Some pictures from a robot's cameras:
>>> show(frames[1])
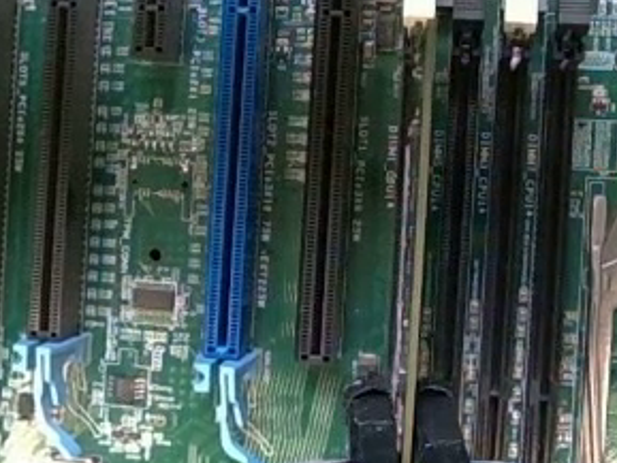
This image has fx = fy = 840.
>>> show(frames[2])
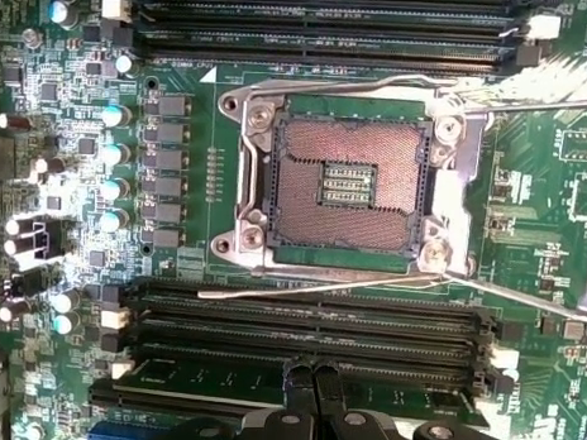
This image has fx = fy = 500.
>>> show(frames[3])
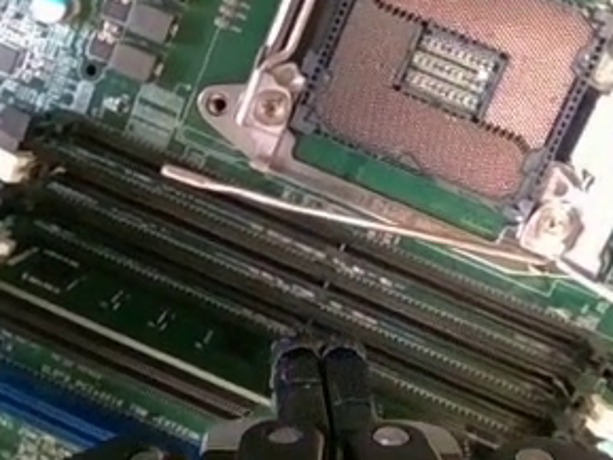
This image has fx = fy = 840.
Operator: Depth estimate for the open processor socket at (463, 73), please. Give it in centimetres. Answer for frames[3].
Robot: 19.1 cm.
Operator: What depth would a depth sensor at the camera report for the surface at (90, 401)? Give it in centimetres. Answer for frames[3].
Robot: 21.7 cm.
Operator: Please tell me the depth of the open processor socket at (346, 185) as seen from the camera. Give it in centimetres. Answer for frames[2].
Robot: 19.3 cm.
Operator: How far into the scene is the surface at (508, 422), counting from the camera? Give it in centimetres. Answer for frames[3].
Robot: 20.9 cm.
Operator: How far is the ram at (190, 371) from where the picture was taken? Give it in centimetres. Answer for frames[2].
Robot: 19.3 cm.
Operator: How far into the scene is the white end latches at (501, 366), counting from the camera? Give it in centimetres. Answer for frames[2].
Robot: 17.9 cm.
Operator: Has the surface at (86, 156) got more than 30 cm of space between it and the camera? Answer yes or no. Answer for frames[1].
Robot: No.
